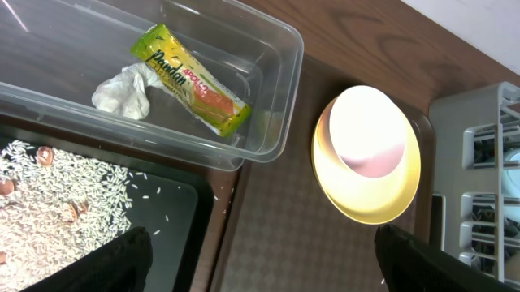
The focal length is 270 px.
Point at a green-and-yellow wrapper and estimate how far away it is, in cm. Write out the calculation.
Position in the image: (208, 100)
Opposite edges: (143, 36), (238, 126)
Apparent size = √((238 − 143)² + (126 − 36)²) = 131 px
True size ≈ 13.3 cm
Distance from the camera = focal length × true size ÷ apparent size = 270 × 13.3 ÷ 131 = 27.4 cm
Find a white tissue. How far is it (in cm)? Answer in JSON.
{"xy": [119, 98], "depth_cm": 24.6}
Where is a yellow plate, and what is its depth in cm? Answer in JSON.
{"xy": [372, 199], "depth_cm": 37.3}
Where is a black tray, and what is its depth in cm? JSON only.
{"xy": [184, 202], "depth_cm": 28.8}
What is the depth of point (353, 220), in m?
0.362
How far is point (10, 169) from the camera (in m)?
0.237
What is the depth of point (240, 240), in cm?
30.2
